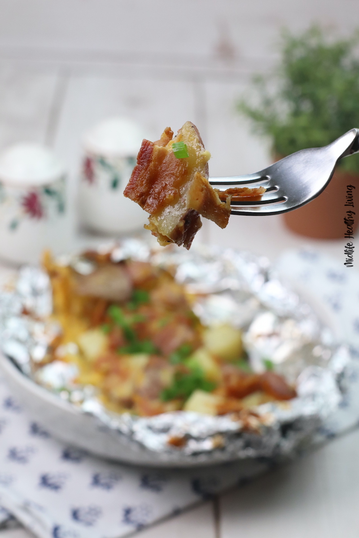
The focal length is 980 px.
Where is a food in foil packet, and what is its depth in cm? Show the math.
Location: (150, 341)
Opposite edges: (45, 268), (286, 400)
Size in the image = sqrt((286 - 45)**2 + (400 - 268)**2) = 275 px
Real size ~ 16.0 cm
Distance = focal length * real size / size in the image = 980 * 16.0 / 275 = 57.0 cm
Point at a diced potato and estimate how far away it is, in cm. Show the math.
Location: (224, 342)
Opposite edges: (205, 331), (242, 352)
Size in the image = sqrt((242 - 205)**2 + (352 - 331)**2) = 43 px
Real size ~ 2.5 cm
Distance = focal length * real size / size in the image = 980 * 2.5 / 43 = 57.0 cm
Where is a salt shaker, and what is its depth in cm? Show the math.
Location: (110, 177)
Opposite edges: (108, 232), (112, 118)
Size in the image = sqrt((112 - 108)**2 + (232 - 118)**2) = 114 px
Real size ~ 7.9 cm
Distance = focal length * real size / size in the image = 980 * 7.9 / 114 = 67.9 cm
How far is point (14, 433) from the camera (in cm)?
52.6
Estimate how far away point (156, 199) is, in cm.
38.5
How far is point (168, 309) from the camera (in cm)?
60.2
